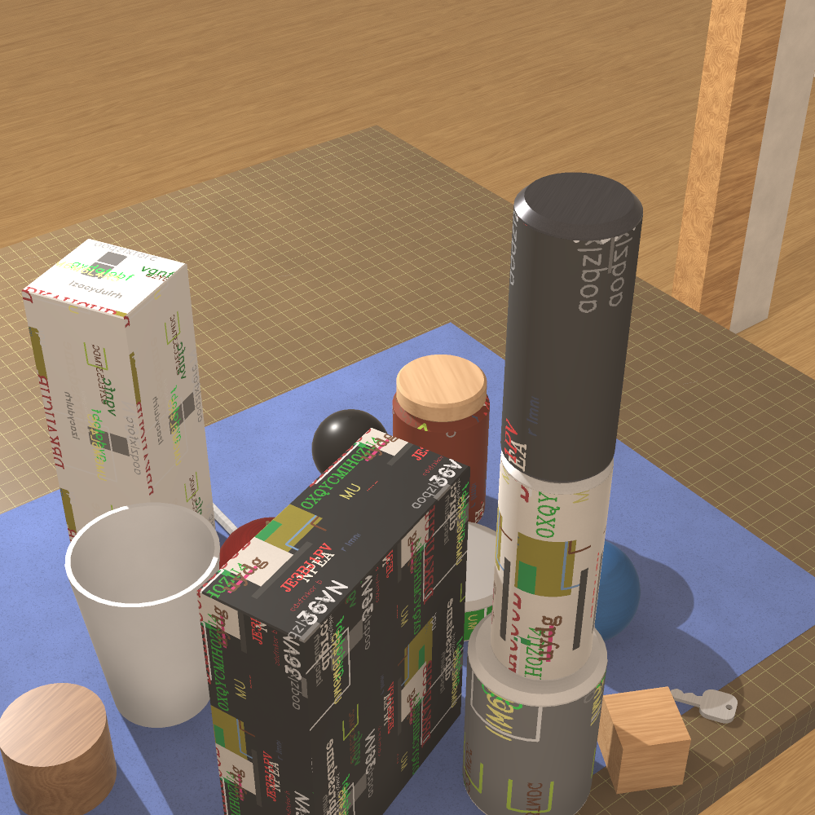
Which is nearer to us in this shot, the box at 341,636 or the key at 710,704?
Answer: The box.
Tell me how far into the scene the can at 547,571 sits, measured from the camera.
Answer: 0.658 m.
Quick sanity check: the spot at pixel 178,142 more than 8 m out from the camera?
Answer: No.
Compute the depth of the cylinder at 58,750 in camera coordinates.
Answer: 0.751 m.
